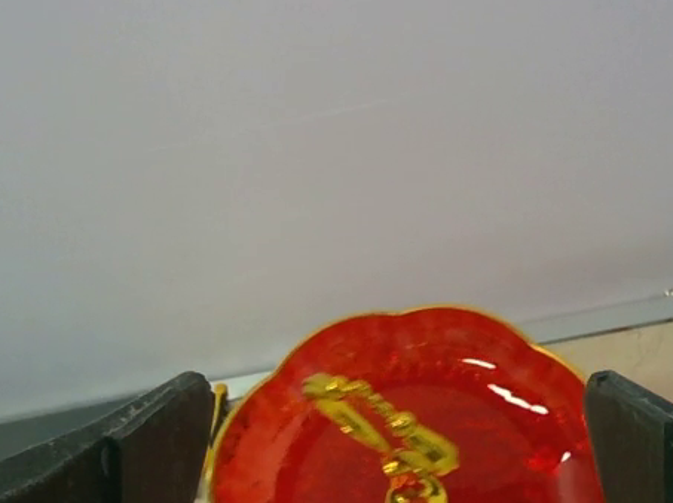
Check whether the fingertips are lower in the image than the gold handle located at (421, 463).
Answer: No.
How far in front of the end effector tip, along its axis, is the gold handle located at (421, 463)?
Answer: 0.029 metres forward.
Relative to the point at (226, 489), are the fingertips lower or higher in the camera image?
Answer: Higher.
